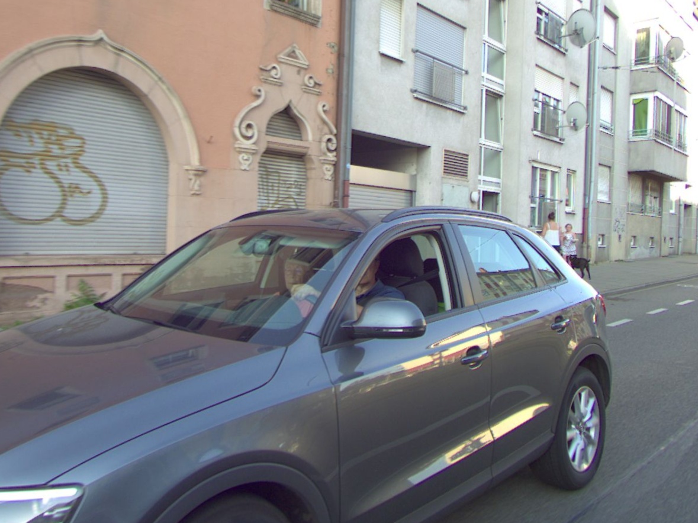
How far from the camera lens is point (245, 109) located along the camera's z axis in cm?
933

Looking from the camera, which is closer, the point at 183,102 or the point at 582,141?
the point at 183,102

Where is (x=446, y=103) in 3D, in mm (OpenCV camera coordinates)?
(2189, -3510, 13873)

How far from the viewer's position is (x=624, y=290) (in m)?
14.5

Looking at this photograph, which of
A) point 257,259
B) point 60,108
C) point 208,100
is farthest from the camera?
point 208,100

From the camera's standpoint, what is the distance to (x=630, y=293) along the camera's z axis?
1375 centimetres

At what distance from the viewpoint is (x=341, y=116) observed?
10.9 m

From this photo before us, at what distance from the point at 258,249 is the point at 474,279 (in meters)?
1.73

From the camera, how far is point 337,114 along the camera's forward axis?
35.8ft

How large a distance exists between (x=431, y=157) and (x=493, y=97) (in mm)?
5130

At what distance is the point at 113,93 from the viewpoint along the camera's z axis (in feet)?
25.8

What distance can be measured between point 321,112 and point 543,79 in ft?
33.4

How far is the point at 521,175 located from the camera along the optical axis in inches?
679

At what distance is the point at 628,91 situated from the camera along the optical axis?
24.1 metres

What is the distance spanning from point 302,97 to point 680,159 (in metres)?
22.0

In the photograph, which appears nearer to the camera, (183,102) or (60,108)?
(60,108)

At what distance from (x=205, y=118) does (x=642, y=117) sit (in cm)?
2123

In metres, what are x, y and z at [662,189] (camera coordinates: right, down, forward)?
(14.00, -3.22, 29.09)

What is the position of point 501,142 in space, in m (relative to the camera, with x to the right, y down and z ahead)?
(4.19, -3.24, 17.24)

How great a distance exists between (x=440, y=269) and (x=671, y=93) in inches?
1028

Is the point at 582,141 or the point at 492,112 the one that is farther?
the point at 582,141

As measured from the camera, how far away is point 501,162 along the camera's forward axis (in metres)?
17.6

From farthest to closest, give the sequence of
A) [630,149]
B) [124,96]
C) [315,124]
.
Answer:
[630,149] > [315,124] > [124,96]
